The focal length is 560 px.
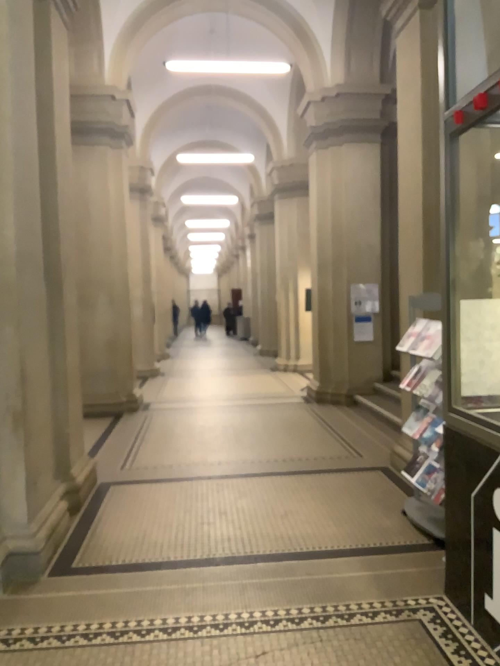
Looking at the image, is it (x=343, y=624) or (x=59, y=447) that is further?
(x=59, y=447)

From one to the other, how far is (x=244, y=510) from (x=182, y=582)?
3.57ft

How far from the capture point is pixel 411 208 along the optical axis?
15.7ft

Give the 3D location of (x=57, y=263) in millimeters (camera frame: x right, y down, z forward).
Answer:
(-1454, -478, 4262)

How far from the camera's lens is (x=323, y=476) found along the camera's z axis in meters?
4.87

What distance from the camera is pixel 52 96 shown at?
4.36 metres

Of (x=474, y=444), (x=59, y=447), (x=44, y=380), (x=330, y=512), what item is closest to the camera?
(x=474, y=444)

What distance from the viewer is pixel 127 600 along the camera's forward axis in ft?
9.77

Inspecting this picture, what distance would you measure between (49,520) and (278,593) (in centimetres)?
154

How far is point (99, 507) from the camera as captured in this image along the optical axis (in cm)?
428

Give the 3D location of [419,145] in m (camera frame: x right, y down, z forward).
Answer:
(1.42, -1.50, 4.67)

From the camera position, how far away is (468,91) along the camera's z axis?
147 inches

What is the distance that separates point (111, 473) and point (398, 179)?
11.9 ft

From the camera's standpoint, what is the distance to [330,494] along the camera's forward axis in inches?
175

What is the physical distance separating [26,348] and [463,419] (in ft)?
8.20

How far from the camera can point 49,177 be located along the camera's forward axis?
13.6 ft

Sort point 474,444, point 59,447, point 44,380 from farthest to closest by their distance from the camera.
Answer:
point 59,447 → point 44,380 → point 474,444

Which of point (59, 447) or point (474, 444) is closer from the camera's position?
point (474, 444)

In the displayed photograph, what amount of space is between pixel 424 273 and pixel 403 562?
2.33m

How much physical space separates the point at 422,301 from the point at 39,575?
311 centimetres

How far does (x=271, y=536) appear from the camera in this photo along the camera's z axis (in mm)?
3717

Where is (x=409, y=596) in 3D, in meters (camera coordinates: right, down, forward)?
(0.84, 1.42, 2.95)
